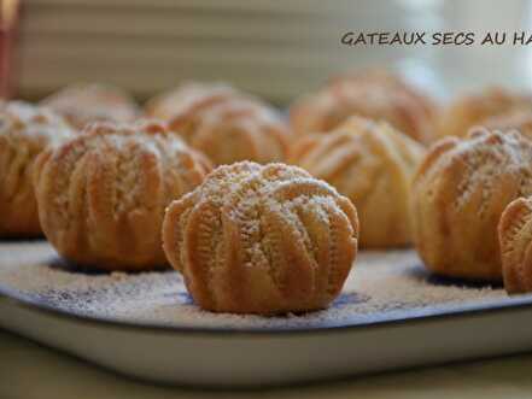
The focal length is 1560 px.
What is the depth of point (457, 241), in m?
0.401
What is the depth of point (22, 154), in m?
0.452
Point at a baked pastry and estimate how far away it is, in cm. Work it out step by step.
Location: (262, 239)
Edge pixels: (163, 236), (356, 244)
Span in the image = sqrt((356 - 163)^2 + (244 - 236)^2) = 193 px
Actual span: about 4.4 cm
Depth = focal length * actual span / span in the image = 1560 * 4.4 / 193 = 35.6 cm
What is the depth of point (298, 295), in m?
0.353
